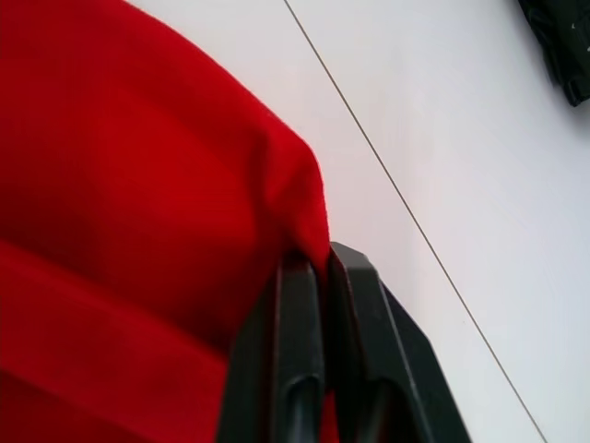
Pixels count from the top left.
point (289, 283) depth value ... 2.7 in.
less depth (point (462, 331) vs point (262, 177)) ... Point (262, 177).
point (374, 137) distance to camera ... 6.0 in.
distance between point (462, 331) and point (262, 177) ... 5.1 in.
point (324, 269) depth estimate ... 3.0 in.
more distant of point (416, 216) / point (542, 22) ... Point (542, 22).
